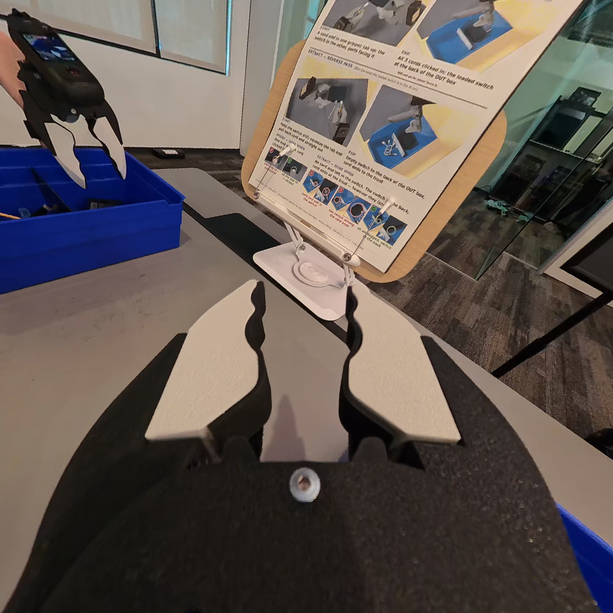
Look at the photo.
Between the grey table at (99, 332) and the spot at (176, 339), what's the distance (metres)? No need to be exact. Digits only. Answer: 0.33
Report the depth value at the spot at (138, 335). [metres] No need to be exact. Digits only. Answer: 0.34
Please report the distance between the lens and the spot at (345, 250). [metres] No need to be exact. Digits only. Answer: 0.36
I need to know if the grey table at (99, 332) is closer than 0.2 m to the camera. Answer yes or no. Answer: No
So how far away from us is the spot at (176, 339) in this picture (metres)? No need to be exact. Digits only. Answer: 0.09
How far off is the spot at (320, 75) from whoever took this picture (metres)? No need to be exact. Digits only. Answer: 0.36
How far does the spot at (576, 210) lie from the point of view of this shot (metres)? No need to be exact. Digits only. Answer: 4.20
